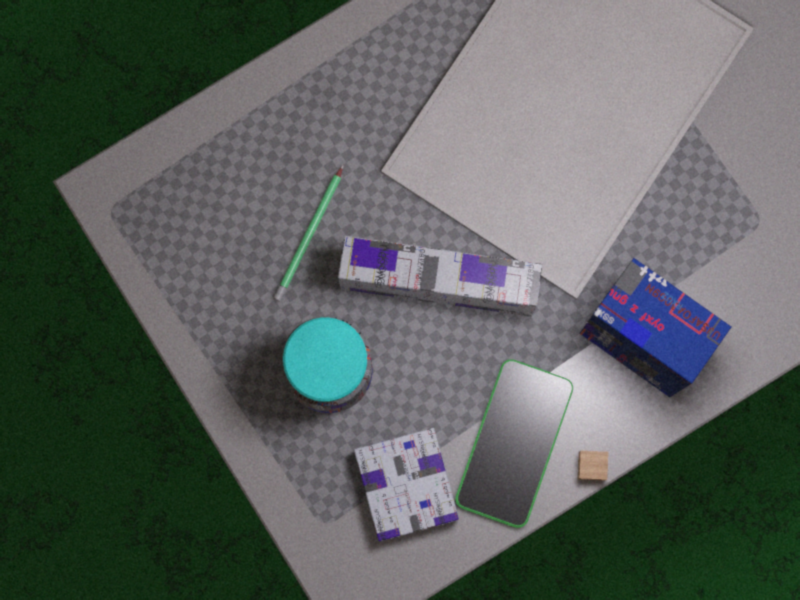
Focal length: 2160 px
### For this image, determine the depth of pixel 583,503.
9 feet

### If I'm looking through this camera, how far away is the box at 406,484?
6 feet

### The jar at 327,364 — depth?
6 feet

